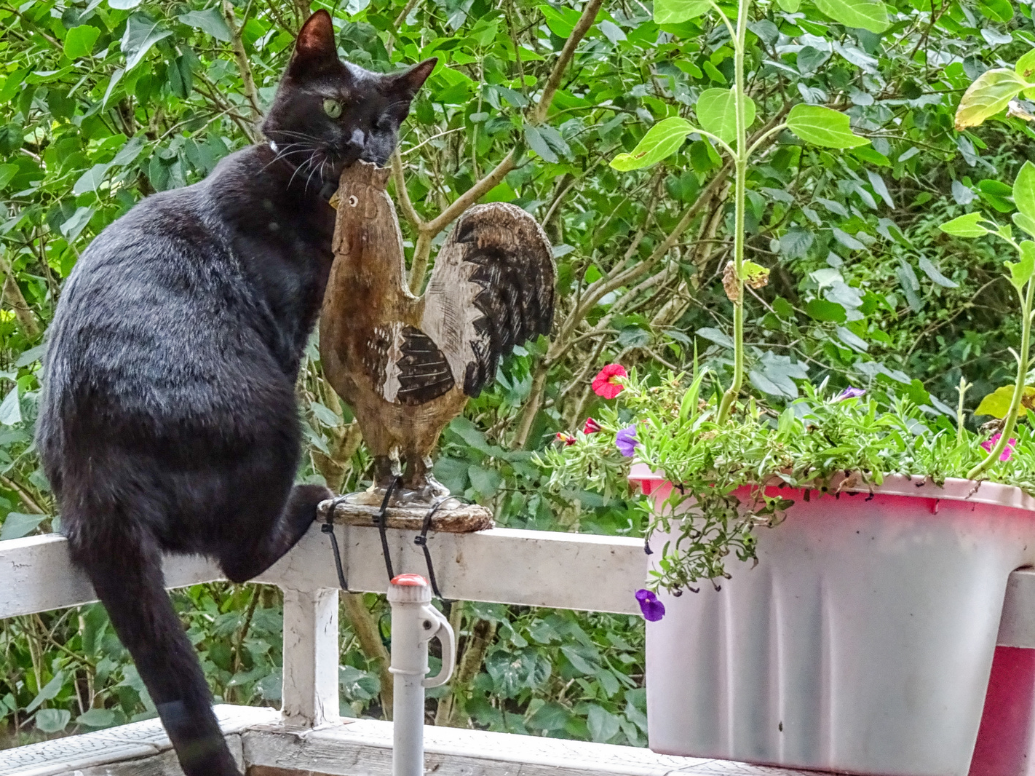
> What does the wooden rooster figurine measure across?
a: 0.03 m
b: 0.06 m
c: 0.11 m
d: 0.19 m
d
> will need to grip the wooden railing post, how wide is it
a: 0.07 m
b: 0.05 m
b
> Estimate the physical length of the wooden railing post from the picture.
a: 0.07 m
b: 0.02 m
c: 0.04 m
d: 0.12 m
d
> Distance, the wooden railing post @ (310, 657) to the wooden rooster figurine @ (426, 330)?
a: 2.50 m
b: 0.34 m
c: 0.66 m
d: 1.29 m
b
